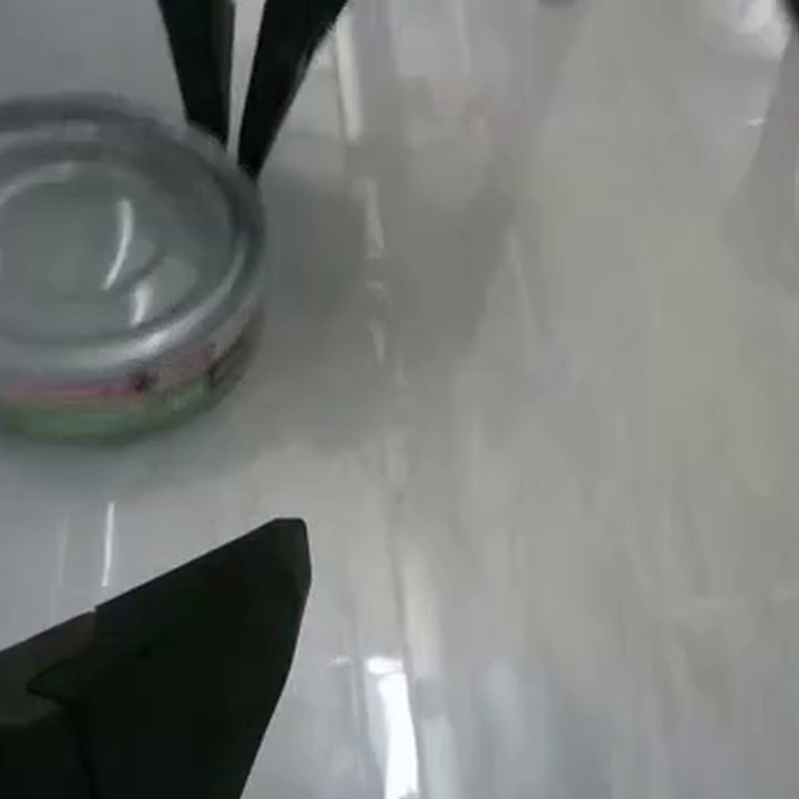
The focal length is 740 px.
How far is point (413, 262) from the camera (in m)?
0.23
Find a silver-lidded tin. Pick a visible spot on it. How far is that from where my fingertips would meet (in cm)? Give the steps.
Where the fingertips would meet: pixel (576, 550), depth ≈ 11.0 cm
Silver-lidded tin: pixel (62, 273), depth ≈ 16.8 cm
Forward = object depth - fingertip depth = 16.8 - 11.0 = 5.8 cm
Right of the fingertips ≈ -11.2 cm
Down from the fingertips ≈ -5.3 cm
Total distance = √(forward² + right² + down²) = √(5.8² + (-11.2)² + (-5.3)²) = 13.7 cm
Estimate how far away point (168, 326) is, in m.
0.17
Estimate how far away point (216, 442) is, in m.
0.19
